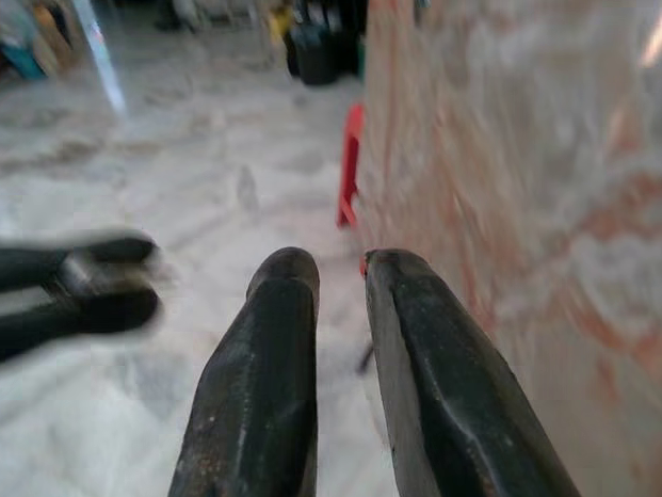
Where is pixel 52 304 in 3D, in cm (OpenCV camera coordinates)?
(-8.3, 1.7, 12.8)

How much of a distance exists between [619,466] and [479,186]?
0.297 m

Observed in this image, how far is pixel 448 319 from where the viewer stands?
66 millimetres

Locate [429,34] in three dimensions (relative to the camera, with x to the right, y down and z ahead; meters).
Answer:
(0.127, -0.276, 0.543)

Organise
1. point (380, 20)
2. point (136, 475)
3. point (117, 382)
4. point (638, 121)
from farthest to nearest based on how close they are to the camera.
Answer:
point (117, 382) > point (136, 475) > point (380, 20) > point (638, 121)

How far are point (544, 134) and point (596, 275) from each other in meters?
0.131

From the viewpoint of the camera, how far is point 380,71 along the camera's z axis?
714 millimetres

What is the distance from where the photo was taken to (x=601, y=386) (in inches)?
14.41

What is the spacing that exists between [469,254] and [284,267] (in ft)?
1.607

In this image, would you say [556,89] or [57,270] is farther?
[556,89]

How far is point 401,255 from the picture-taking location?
0.087m

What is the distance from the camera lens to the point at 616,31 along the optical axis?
299mm

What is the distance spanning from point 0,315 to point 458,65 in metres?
0.497

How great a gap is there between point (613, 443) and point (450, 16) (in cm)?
46.4

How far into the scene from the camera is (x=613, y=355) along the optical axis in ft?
1.146

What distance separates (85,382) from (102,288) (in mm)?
1086

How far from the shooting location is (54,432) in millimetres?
937

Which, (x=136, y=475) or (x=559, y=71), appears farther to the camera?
(x=136, y=475)

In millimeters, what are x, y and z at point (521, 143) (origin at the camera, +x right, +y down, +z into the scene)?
(186, -102, 411)

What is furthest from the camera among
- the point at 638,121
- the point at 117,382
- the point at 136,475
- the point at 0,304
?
the point at 117,382

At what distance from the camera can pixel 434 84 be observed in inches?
21.74

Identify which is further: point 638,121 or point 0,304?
point 638,121

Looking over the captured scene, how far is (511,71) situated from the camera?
40.8 centimetres
